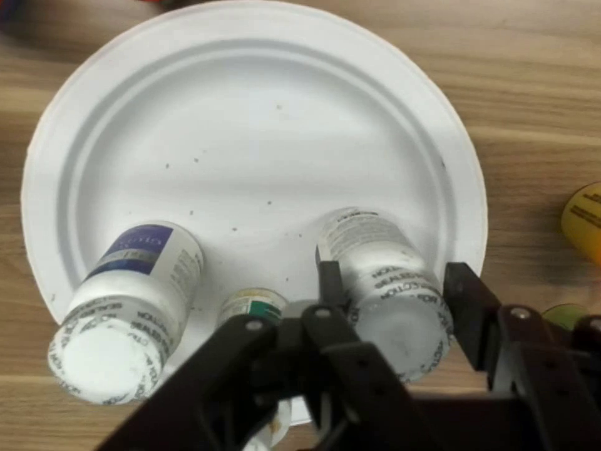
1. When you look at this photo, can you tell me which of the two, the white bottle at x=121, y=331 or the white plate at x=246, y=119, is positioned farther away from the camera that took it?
white plate
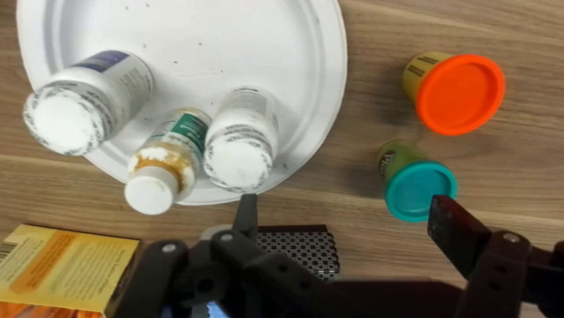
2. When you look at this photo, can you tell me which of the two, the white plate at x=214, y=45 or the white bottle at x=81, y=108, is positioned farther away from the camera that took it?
white plate
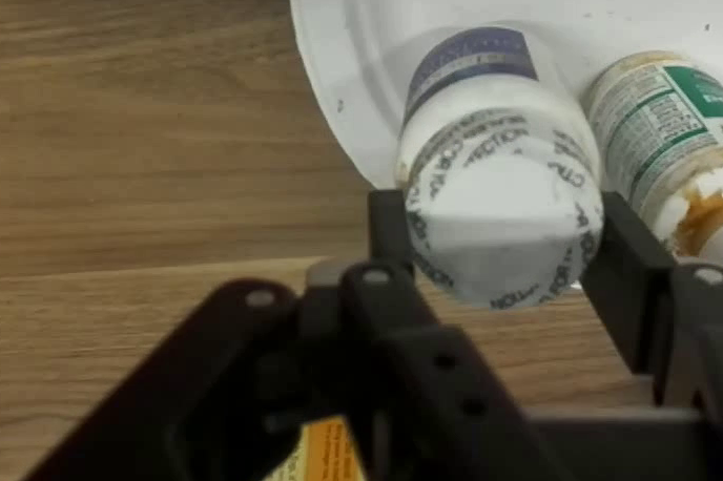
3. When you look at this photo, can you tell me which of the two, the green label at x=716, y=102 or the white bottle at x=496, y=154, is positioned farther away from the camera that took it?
green label
